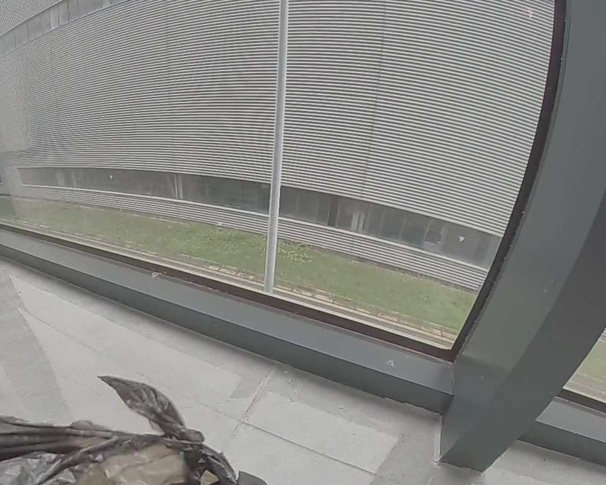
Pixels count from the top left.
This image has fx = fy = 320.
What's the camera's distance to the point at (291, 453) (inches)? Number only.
12.6
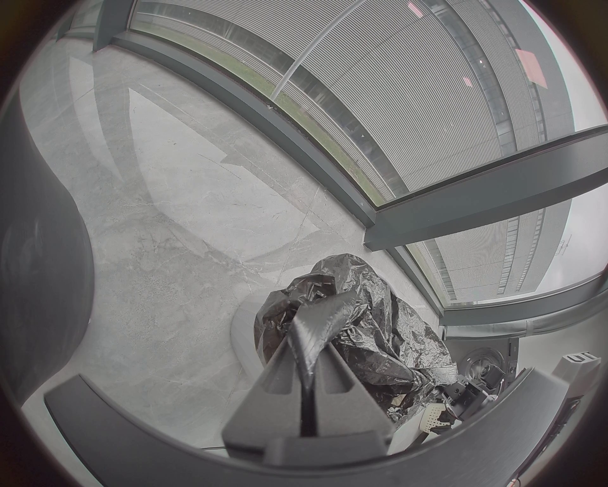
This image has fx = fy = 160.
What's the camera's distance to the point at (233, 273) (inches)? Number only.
12.4
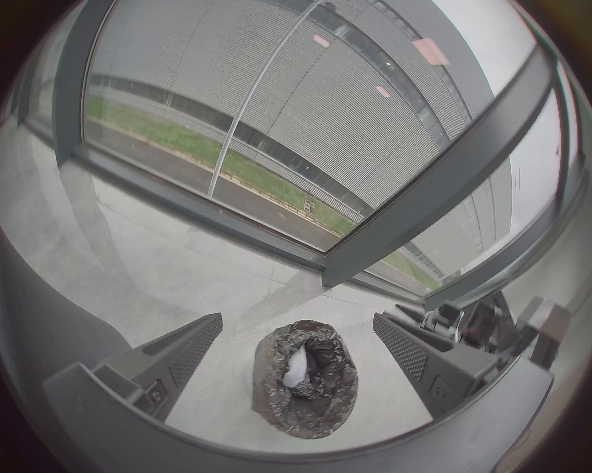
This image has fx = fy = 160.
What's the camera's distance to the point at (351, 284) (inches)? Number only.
35.3
